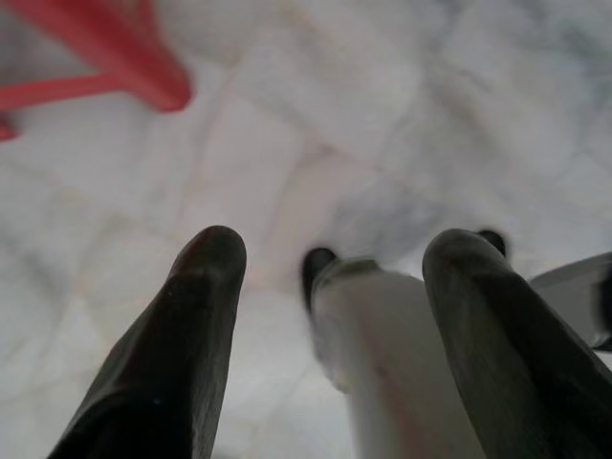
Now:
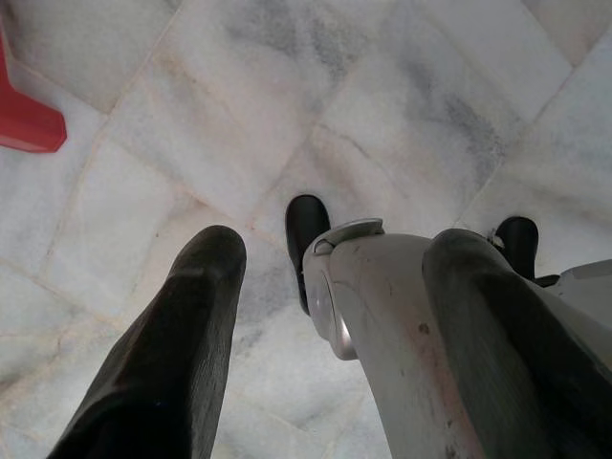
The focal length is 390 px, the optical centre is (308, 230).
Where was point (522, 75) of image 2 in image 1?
out of view
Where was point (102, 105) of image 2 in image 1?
[226, 60]
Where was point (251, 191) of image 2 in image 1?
[377, 133]
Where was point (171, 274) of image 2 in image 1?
on the gripper
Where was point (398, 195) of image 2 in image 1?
[516, 126]
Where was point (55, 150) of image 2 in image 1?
[182, 108]
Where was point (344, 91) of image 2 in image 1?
[458, 29]
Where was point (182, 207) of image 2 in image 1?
[310, 154]
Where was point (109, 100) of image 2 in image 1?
[233, 54]
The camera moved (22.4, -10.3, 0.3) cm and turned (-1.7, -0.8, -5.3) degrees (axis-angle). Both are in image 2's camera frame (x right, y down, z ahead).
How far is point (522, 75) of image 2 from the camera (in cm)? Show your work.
Same point in image 1: out of view, so can't triangulate
Depth ~ 61.2 cm
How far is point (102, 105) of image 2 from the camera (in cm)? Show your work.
Same point in image 1: (226, 60)
Lens distortion: small
Without the rotation = (226, 60) rotated by (1.7, 0.8, 5.3) degrees = (247, 40)
Parallax in x = 247 - 102 = 145 px
Pixels from centre = 247 - 308 = -61 px
Depth = (focal length * move right - pixels from centre * move ahead) / parallax = (390 * 22.4 - (-61) * 0.3) / 145 = (8736 - (-18.3)) / 145 = 8754.3 / 145 = 60.4 cm
